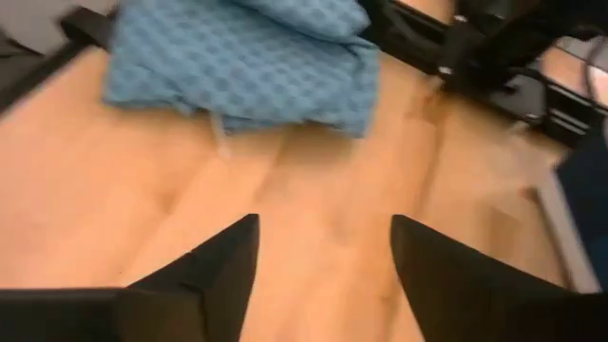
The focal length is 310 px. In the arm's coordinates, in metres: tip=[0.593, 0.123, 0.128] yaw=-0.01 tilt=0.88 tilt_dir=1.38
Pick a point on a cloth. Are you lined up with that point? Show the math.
Cloth: pixel (267, 62)
Spot straight below the gripper: (277, 283)
Offset right in the picture ≈ -0.023 m
Offset up in the picture ≈ 0.157 m
Picture right, in the arm's axes = (cos(yaw), sin(yaw)) = (cos(-0.01), sin(-0.01)) = (1.000, -0.010)
Picture up, in the arm's axes = (-sin(yaw), cos(yaw)) = (0.010, 1.000)
Move = offset right × picture right + offset up × picture up = -0.023 × (1.000, -0.010) + 0.157 × (0.010, 1.000) = (-0.021, 0.157) m
Goal = tip + move = (0.593, 0.123) + (-0.021, 0.157) = (0.572, 0.280) m
Length of the move = √((-0.021)² + 0.157²) = 0.158 m
Lined up (within 0.02 m)? 0.158 ≥ 0.02, so no
